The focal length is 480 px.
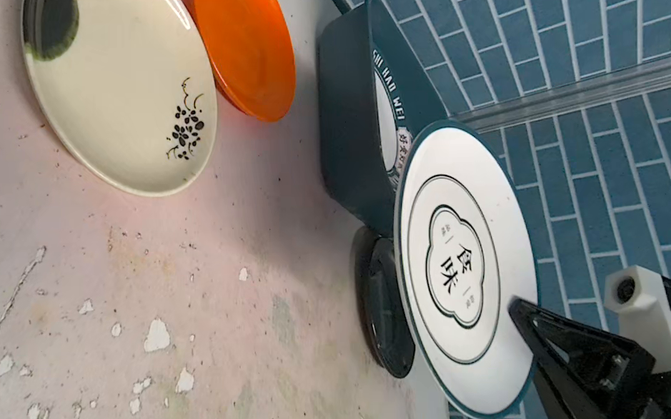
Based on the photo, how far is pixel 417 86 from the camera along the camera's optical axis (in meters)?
0.747

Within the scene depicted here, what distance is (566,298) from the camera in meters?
0.856

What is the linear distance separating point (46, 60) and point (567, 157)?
876mm

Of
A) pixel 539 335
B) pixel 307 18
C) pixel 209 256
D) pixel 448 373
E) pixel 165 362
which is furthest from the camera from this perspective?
pixel 307 18

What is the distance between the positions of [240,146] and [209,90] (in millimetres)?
65

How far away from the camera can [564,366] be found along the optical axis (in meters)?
0.365

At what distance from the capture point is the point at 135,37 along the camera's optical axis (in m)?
0.294

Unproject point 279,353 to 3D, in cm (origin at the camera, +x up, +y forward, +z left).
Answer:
(-10.9, 39.8, 4.9)

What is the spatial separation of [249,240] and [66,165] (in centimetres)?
17.3

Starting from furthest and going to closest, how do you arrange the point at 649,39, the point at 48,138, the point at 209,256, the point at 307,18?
the point at 649,39
the point at 307,18
the point at 209,256
the point at 48,138

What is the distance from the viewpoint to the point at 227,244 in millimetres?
356

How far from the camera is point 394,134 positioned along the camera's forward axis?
63.7 centimetres

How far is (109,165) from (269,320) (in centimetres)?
18.9

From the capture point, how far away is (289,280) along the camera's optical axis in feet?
1.405

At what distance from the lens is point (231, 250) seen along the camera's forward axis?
0.359m

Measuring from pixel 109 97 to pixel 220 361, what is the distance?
181 millimetres

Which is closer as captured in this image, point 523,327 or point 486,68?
point 523,327

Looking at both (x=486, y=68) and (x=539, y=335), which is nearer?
(x=539, y=335)

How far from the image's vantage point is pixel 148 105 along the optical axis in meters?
0.295

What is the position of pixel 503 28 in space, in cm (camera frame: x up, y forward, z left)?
(25.8, 79.0, -24.4)

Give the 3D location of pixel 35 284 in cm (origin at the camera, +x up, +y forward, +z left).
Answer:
(-3.5, 21.0, 14.5)

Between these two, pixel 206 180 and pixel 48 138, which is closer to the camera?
pixel 48 138

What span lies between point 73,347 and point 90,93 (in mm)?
132
